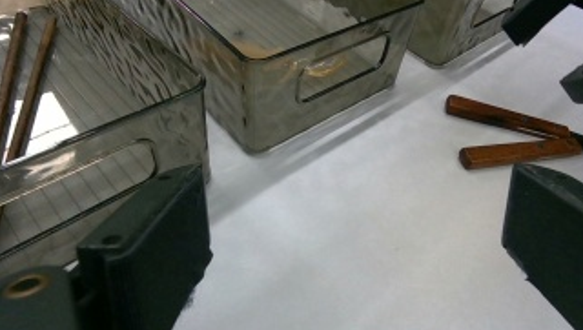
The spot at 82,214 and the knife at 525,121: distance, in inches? Around 12.0 in.
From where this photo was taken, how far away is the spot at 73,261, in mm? Around 210 mm.
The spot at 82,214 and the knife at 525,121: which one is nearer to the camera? The spot at 82,214.
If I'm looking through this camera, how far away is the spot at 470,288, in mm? Around 212 mm.
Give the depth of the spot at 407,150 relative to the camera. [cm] Around 28.0 cm.
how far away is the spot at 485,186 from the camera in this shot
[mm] Around 262 mm.
